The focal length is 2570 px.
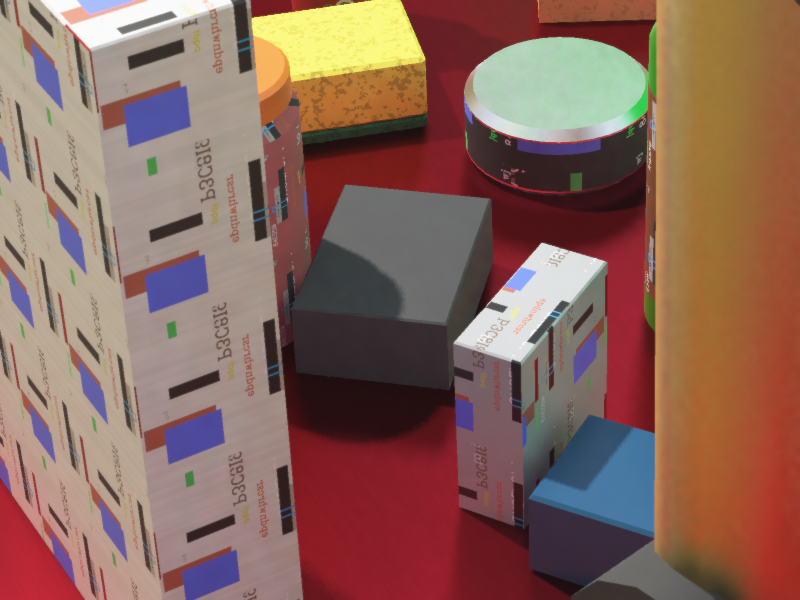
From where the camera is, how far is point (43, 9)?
74.5 cm

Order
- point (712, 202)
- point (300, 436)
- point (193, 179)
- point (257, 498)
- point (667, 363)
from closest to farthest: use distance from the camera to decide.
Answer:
point (712, 202)
point (667, 363)
point (193, 179)
point (257, 498)
point (300, 436)

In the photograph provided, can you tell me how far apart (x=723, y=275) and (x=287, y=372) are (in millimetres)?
395

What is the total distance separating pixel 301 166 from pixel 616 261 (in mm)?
157

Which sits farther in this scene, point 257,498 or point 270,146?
point 270,146

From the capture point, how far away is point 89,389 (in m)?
0.840

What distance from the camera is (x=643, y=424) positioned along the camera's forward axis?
1010mm

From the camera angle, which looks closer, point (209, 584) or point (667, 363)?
point (667, 363)

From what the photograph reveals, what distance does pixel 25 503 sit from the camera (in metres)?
0.976

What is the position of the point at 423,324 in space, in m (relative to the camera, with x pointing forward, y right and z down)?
(1.014, 0.009, 0.010)

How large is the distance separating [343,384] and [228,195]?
0.901ft

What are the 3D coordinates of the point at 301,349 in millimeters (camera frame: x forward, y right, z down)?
(1036, -40, 20)

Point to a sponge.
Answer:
(351, 68)

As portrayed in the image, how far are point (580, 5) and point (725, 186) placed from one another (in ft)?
1.973

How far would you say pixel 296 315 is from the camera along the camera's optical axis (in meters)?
1.026

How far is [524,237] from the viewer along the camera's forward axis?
1.114 m

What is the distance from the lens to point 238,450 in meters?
0.829

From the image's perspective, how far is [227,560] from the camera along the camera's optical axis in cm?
85.3
